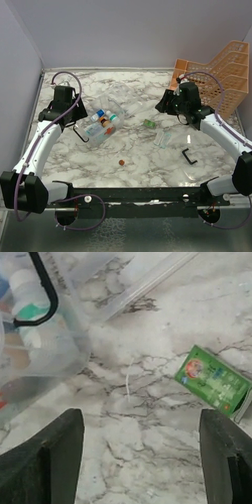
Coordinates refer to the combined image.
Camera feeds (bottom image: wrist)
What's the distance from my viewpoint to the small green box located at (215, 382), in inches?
12.0 in.
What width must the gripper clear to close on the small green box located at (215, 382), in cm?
3.4 cm.
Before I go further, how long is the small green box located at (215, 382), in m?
0.061 m.
